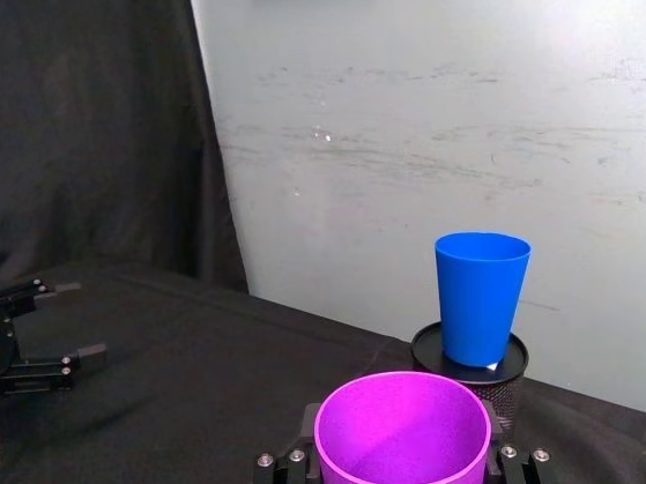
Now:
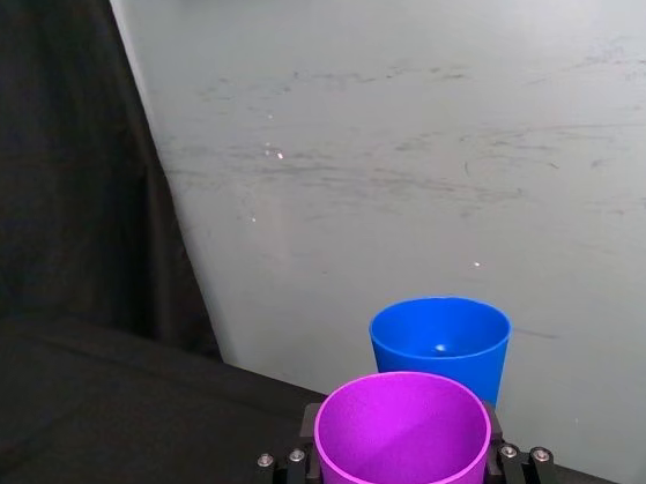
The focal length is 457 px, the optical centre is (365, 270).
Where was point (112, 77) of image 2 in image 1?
[185, 59]
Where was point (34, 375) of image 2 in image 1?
[120, 303]
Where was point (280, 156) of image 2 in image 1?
[328, 138]
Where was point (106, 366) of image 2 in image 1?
[180, 300]
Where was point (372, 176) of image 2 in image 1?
[409, 160]
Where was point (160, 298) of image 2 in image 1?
[205, 259]
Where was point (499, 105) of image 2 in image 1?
[525, 107]
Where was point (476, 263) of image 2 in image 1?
hidden
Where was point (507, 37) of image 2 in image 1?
[537, 51]
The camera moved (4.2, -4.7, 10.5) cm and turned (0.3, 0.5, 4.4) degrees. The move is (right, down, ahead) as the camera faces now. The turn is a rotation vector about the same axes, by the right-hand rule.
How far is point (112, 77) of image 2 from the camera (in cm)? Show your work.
Same point in image 1: (185, 59)
Lens distortion: small
With the camera's turn undone = (185, 59) rotated by (-0.3, -0.5, -4.4) degrees = (165, 76)
Parallax in x = 165 - 112 = 53 px
Pixels from centre = 165 - 365 = -200 px
Depth = (focal length * move right - pixels from centre * move ahead) / parallax = (457 * 4.2 - (-200) * 10.5) / 53 = (1919.4 - (-2100)) / 53 = 4019.4 / 53 = 75.8 cm
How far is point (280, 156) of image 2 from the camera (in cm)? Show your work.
Same point in image 1: (328, 138)
Lens distortion: small
With the camera's turn undone = (328, 138) rotated by (-0.3, -0.5, -4.4) degrees = (314, 144)
Parallax in x = 314 - 280 = 34 px
Pixels from centre = 314 - 365 = -51 px
Depth = (focal length * move right - pixels from centre * move ahead) / parallax = (457 * 4.2 - (-51) * 10.5) / 34 = (1919.4 - (-535.5)) / 34 = 2454.9 / 34 = 72.2 cm
